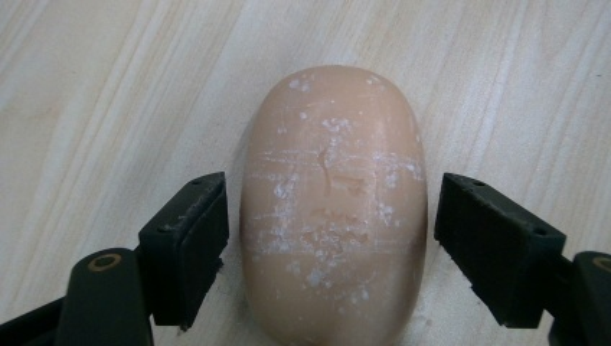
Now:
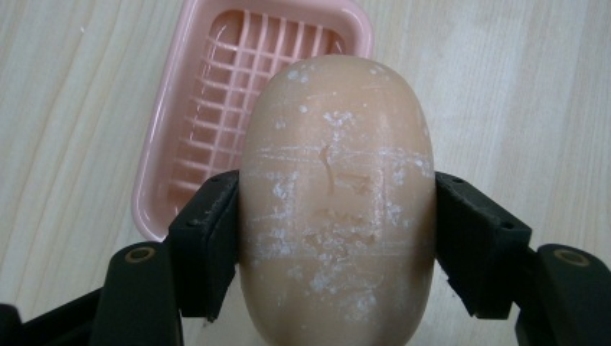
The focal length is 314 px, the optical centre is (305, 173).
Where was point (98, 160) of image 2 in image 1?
out of view
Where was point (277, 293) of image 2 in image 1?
moved
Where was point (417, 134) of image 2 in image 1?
moved
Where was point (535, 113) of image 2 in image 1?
out of view
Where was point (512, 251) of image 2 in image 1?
on the gripper
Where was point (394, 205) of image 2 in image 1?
moved
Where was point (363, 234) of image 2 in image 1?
moved
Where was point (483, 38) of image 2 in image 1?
out of view
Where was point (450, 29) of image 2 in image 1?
out of view
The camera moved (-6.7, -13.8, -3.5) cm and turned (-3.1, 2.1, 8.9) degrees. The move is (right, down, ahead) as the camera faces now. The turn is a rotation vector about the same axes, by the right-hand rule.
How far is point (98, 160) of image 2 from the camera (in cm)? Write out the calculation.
In image 1: out of view, so can't triangulate
Estimated depth ≈ 16.1 cm
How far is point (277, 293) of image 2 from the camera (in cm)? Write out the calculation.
In image 1: it moved, so can't triangulate
Estimated depth ≈ 7.4 cm
